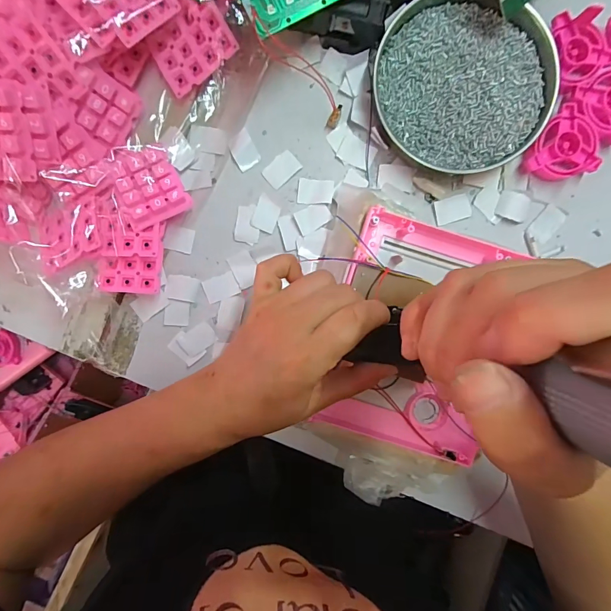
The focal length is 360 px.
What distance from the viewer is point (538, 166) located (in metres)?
0.31

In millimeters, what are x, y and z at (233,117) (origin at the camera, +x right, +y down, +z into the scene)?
(-60, -153, 299)

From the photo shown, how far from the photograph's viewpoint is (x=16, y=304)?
11.12 inches

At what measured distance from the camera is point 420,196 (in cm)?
31.4

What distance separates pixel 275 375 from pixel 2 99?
243 millimetres

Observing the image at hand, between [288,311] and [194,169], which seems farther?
[194,169]

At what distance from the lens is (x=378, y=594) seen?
0.31 metres

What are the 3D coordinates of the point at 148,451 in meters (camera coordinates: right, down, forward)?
(-0.102, 0.094, 0.225)

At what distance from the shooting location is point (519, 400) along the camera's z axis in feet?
0.35

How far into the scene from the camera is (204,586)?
19.0cm

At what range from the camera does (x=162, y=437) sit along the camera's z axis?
0.23 meters

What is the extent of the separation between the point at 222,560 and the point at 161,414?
0.314 ft

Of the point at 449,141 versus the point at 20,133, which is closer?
the point at 20,133

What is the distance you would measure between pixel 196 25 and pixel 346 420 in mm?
313

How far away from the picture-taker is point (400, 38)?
296 mm

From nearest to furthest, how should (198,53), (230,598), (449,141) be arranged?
(230,598)
(198,53)
(449,141)

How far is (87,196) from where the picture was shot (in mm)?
270

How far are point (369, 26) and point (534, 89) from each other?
137 mm

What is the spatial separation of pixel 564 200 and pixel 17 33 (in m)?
0.42

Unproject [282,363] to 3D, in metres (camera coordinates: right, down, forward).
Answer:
(-0.014, 0.033, 0.204)

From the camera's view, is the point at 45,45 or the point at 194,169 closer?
the point at 45,45

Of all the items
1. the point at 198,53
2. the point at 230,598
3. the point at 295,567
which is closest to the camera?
the point at 230,598

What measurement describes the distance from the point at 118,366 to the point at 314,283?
19.4cm
